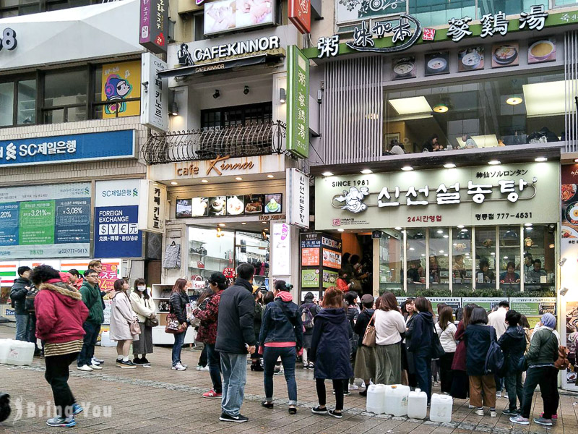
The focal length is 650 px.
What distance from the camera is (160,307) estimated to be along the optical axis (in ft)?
63.8

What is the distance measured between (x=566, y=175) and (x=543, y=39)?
3.57 metres

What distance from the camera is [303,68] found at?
1745cm

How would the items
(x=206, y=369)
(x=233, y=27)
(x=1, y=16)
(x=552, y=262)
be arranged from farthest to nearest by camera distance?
(x=1, y=16) → (x=233, y=27) → (x=552, y=262) → (x=206, y=369)

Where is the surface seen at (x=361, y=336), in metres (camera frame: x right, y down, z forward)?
(1.23, 2.03, 11.00)

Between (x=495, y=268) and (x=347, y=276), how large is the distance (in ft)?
14.2

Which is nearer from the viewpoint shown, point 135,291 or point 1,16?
point 135,291

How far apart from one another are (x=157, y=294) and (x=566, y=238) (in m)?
11.5

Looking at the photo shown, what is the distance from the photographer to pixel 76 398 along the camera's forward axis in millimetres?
9328

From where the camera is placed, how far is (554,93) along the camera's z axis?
1631cm

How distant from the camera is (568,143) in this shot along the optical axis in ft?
51.4

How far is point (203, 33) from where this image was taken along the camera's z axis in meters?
20.1

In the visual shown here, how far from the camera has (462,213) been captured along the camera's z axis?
659 inches

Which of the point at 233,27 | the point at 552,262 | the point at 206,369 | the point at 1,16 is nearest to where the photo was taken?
the point at 206,369

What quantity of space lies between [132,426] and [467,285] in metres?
11.2

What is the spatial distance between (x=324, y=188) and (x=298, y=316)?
365 inches

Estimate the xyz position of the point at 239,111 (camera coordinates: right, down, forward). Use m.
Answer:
(-1.57, -3.37, 20.62)

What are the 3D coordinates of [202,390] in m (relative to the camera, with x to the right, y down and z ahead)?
(-1.42, 2.86, 10.67)

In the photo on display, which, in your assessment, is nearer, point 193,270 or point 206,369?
point 206,369

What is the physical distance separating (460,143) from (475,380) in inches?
339

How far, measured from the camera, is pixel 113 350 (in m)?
16.5

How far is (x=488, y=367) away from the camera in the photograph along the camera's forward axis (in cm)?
965
